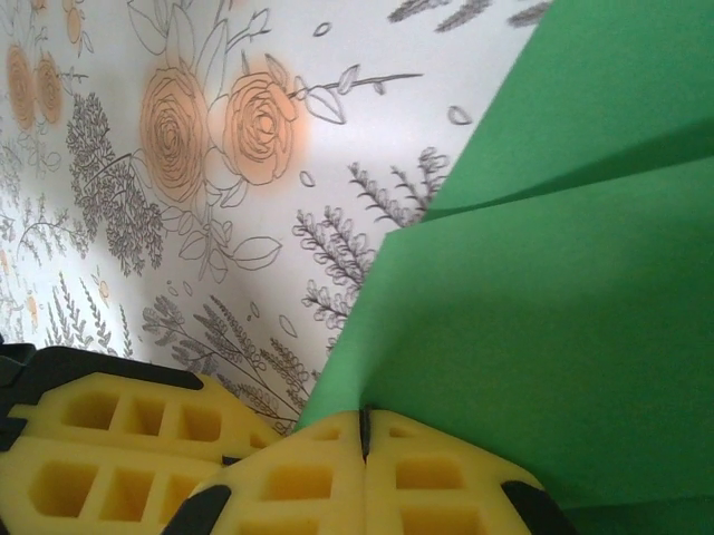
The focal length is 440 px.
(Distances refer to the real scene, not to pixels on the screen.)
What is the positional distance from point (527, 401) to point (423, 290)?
0.95 inches

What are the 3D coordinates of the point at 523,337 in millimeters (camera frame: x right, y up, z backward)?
(25, -11, -66)

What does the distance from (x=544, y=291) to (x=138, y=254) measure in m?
0.14

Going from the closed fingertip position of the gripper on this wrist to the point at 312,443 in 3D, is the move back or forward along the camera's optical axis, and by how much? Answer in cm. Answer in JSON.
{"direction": "back", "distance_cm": 1.7}

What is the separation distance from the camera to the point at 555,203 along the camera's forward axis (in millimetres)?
59

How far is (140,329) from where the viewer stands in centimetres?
16.8

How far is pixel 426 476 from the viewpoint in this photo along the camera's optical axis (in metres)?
0.07

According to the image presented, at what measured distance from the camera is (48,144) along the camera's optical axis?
20.0 cm

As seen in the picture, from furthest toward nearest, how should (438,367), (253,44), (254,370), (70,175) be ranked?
(70,175) > (254,370) > (253,44) > (438,367)

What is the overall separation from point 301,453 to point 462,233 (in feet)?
0.15

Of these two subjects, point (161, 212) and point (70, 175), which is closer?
point (161, 212)

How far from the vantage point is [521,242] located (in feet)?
0.21

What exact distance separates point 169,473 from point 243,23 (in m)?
0.10

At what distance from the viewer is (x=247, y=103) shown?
10.5 centimetres

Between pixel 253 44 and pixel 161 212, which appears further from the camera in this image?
pixel 161 212

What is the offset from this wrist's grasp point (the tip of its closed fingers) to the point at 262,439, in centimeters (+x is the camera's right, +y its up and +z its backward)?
(-2.6, -0.8, -1.5)

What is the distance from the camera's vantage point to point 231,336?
127 millimetres

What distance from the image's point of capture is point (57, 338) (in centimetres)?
24.5

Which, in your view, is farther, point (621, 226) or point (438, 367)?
point (438, 367)

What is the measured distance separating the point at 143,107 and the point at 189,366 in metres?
0.09

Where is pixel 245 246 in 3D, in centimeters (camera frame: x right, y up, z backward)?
(-3.0, 0.5, -11.4)

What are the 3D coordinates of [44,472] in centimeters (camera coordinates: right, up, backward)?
(-6.1, -4.0, -8.3)

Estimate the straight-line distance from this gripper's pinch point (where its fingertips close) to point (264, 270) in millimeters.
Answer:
47

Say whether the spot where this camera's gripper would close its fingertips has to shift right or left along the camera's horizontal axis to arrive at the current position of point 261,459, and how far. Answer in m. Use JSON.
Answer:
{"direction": "left", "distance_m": 0.017}

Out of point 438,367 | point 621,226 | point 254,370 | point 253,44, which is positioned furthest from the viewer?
point 254,370

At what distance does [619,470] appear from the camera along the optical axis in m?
0.06

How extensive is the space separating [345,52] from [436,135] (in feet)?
0.09
